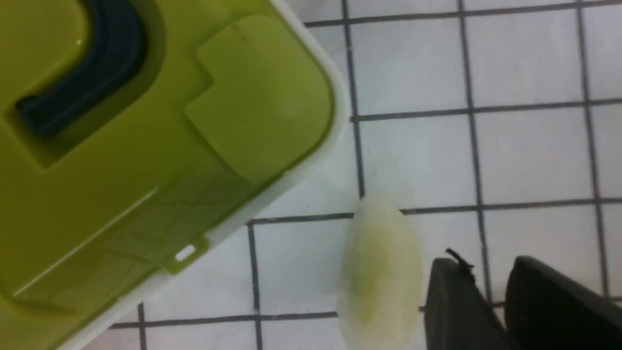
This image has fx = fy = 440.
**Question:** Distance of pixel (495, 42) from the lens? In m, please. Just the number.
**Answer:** 0.191

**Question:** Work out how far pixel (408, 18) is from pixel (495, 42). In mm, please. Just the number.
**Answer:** 39

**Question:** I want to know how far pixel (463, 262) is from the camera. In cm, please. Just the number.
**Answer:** 18.7

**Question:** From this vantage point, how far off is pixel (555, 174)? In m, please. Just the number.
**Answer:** 0.189

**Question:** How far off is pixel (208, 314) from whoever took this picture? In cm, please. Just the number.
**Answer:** 18.7

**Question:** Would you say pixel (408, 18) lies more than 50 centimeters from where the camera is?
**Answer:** No

